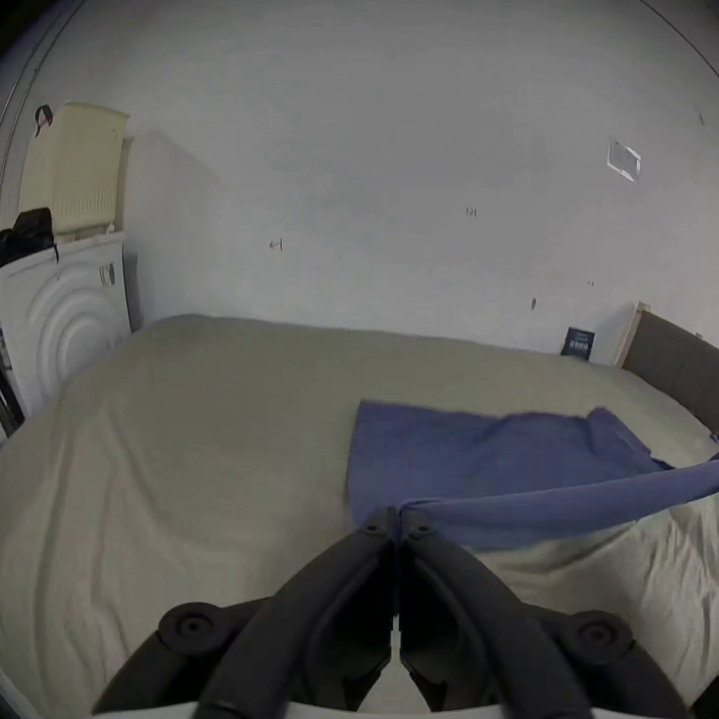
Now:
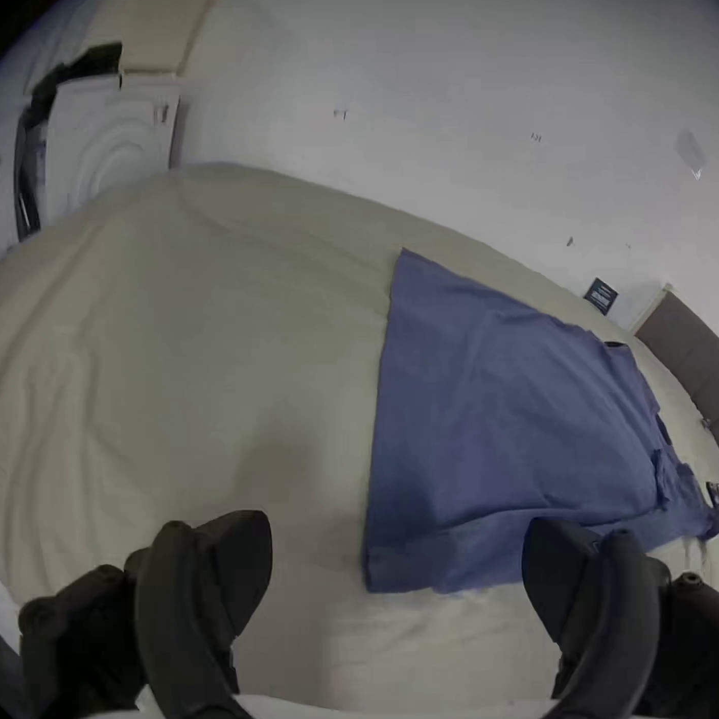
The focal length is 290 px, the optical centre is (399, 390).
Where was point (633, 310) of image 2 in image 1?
[614, 342]
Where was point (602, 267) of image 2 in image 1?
[572, 314]
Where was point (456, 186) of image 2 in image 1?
[405, 288]
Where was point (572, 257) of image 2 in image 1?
[540, 317]
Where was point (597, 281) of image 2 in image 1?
[571, 330]
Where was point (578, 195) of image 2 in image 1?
[528, 253]
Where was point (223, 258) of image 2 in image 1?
[184, 491]
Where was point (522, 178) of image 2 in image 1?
[468, 258]
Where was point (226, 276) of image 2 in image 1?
[190, 517]
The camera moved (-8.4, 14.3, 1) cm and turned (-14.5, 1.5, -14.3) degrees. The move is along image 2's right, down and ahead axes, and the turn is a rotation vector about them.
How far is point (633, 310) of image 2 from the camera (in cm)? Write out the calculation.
Same point in image 1: (614, 342)
Lens distortion: too large to triangulate
Estimated depth ~ 112.1 cm
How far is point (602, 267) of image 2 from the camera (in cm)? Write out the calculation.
Same point in image 1: (572, 314)
Lens distortion: too large to triangulate
Estimated depth ~ 99.7 cm
